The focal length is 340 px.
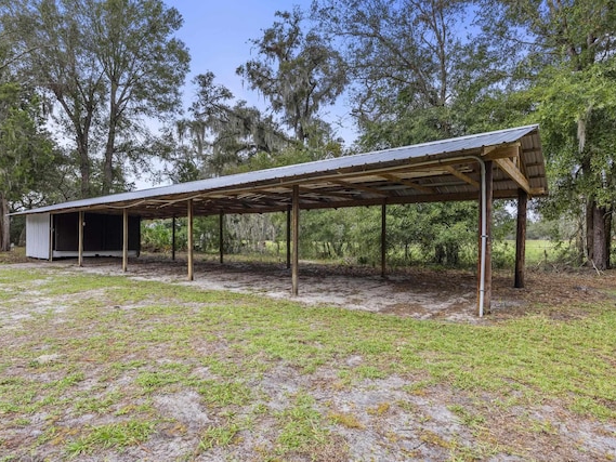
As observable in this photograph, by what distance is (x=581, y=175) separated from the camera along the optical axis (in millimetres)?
8758

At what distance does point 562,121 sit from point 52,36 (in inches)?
731

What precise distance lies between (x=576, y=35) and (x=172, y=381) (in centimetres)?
1170

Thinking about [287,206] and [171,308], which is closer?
[171,308]

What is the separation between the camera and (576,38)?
8.82 m

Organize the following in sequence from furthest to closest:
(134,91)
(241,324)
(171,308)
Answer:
(134,91) > (171,308) > (241,324)

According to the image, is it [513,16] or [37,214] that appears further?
[37,214]

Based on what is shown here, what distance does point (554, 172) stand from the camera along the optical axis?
836 cm

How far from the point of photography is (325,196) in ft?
26.3

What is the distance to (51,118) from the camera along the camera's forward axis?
16.6m

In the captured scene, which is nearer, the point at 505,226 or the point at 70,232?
the point at 505,226

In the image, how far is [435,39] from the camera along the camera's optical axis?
1204cm

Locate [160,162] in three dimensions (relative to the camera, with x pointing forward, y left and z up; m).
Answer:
(18.91, 8.26, 3.82)

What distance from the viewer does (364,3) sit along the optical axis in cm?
1236

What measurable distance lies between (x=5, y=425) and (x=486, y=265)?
15.6ft

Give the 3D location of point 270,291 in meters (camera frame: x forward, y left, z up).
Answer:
(6.46, 0.72, -1.15)

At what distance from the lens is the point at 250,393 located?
2323 millimetres

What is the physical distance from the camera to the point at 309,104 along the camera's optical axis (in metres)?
17.1

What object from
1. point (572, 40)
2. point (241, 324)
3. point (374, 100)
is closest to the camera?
point (241, 324)

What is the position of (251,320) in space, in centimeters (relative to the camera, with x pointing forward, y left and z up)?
(423, 70, -112)

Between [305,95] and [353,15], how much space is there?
485 centimetres

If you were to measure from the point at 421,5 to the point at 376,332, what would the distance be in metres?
12.4

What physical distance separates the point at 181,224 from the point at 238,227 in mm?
3966
